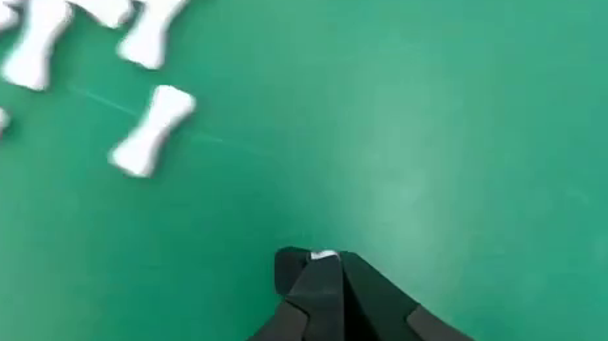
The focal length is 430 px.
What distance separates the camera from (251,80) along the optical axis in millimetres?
129

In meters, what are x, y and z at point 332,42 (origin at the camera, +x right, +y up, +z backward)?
(0.009, 0.040, -0.137)

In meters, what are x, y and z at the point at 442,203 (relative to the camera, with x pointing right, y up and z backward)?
(0.045, -0.011, -0.138)

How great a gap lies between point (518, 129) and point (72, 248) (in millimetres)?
142

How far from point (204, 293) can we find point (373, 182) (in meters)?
0.060

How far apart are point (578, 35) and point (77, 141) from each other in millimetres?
169

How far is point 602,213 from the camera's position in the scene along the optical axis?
140 mm

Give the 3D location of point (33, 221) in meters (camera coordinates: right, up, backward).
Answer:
(-0.074, -0.014, -0.114)

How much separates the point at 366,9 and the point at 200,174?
7.7 cm

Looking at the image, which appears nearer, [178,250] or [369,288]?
[369,288]

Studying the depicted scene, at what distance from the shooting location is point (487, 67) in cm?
14.6

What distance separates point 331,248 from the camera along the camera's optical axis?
0.126 m

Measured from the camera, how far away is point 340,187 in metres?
0.132

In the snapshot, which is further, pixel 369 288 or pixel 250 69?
pixel 250 69

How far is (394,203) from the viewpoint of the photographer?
13.2cm

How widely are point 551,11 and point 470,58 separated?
0.122 ft

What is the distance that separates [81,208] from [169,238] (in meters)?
0.025

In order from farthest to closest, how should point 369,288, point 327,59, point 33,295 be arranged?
point 327,59
point 33,295
point 369,288

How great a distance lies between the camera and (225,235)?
0.121 m

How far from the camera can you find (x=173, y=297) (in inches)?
4.56

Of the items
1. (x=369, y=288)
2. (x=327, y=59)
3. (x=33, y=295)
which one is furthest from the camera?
(x=327, y=59)

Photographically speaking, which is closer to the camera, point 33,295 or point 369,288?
point 369,288

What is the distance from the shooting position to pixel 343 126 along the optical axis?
13.4 centimetres
